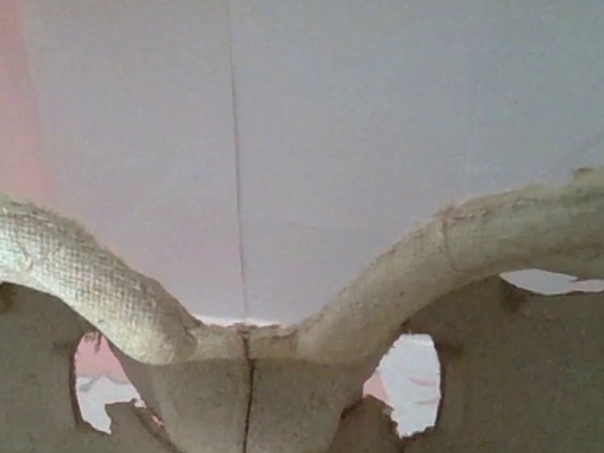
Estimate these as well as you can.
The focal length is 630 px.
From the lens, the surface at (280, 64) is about 17.9 centimetres away.
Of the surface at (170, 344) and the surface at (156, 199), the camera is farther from the surface at (156, 199).
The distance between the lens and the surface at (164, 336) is 7.9 centimetres.
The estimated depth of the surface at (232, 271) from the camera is 20.2 centimetres.
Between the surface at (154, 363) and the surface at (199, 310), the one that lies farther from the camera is the surface at (199, 310).
